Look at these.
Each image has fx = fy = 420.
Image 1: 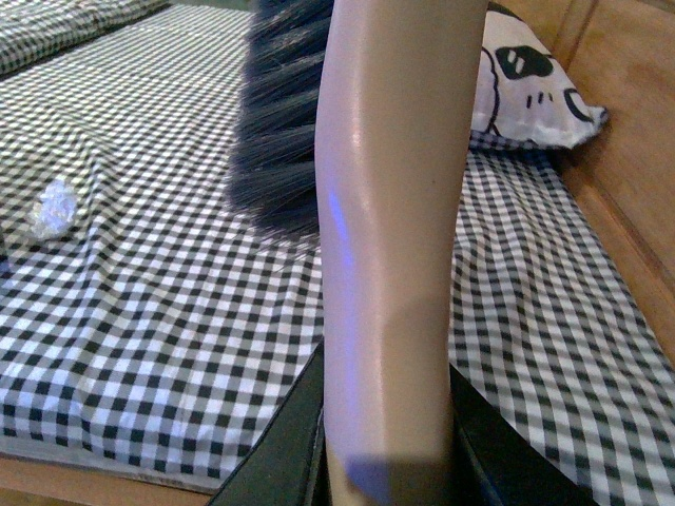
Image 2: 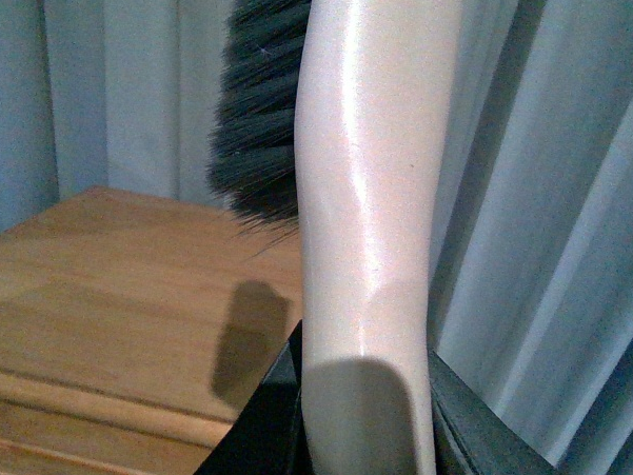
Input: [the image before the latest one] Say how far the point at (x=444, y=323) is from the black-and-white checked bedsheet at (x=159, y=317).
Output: approximately 36.6cm
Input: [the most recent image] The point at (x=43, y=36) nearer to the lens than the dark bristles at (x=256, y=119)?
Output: no
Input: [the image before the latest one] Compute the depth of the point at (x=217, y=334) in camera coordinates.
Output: approximately 38.8cm
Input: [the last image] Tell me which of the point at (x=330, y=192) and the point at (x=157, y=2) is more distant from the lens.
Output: the point at (x=157, y=2)
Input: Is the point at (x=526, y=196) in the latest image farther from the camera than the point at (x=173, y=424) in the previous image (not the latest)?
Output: yes
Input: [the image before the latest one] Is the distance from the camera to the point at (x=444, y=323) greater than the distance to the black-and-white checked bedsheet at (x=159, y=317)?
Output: no
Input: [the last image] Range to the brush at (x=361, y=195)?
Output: approximately 7.2cm
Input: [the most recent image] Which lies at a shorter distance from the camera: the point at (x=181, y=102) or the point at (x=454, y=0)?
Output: the point at (x=454, y=0)
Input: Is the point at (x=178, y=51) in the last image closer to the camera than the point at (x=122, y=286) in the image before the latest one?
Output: no
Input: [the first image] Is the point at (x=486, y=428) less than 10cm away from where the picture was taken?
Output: yes
